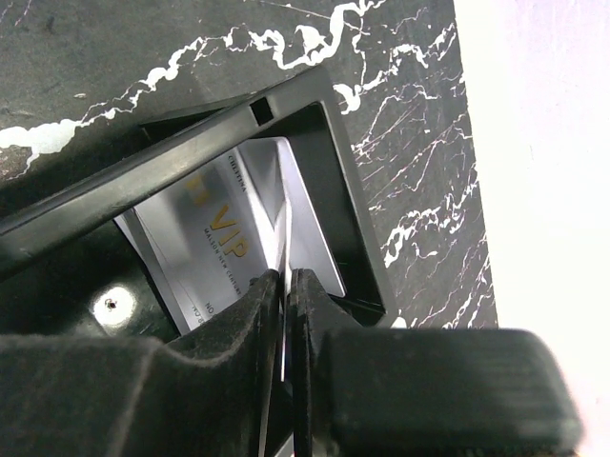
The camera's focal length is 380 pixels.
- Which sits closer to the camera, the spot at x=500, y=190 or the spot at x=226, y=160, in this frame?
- For the spot at x=500, y=190 versus the spot at x=226, y=160, closer to the camera is the spot at x=226, y=160.
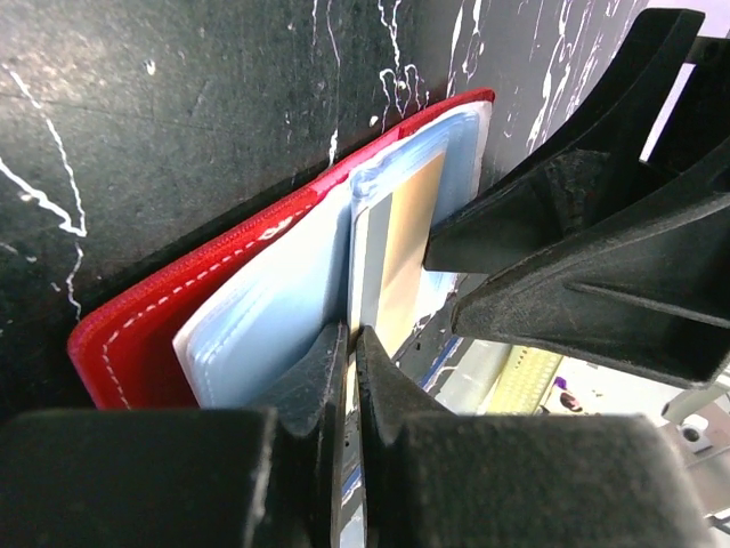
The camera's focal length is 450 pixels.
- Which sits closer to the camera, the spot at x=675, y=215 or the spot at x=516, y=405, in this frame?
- For the spot at x=675, y=215 versus the spot at x=516, y=405, closer to the camera is the spot at x=675, y=215.
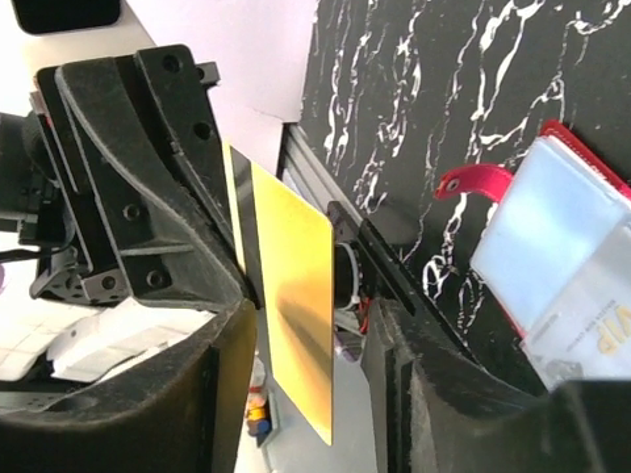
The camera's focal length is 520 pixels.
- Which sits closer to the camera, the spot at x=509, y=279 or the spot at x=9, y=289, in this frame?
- For the spot at x=509, y=279 versus the spot at x=9, y=289, closer to the camera is the spot at x=509, y=279.
